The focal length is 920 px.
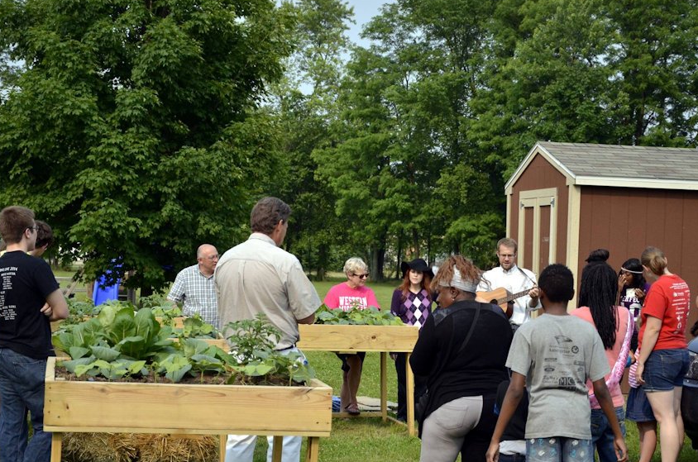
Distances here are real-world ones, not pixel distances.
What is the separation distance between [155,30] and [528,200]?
945 centimetres

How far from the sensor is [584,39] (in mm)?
39928

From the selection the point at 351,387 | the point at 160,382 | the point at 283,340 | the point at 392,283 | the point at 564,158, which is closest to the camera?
the point at 160,382

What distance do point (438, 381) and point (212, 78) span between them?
18.7m

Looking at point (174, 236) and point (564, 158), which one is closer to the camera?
point (564, 158)

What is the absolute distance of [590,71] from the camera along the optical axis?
128 ft

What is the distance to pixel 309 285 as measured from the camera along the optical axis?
18.8ft

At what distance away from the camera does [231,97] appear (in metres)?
22.7

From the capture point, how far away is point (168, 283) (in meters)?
23.0

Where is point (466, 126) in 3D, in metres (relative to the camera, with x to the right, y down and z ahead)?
(6.16, -5.49, 48.07)

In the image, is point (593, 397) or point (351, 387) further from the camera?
point (351, 387)

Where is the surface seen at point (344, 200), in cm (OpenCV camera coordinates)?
(-27, -181, 5443)

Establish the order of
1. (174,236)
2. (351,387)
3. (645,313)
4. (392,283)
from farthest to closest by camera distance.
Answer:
1. (392,283)
2. (174,236)
3. (351,387)
4. (645,313)

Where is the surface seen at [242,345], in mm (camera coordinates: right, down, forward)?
(-572, 614, 4959)

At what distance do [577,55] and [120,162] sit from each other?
25.3 meters

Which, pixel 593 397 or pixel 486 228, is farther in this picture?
pixel 486 228

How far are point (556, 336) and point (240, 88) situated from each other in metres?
19.6

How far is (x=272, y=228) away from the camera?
19.0 feet

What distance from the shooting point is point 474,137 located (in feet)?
149

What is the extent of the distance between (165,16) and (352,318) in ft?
50.2

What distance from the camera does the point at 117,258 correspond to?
21728 millimetres

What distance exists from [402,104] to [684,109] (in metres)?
15.4

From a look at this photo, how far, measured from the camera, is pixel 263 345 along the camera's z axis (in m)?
5.04
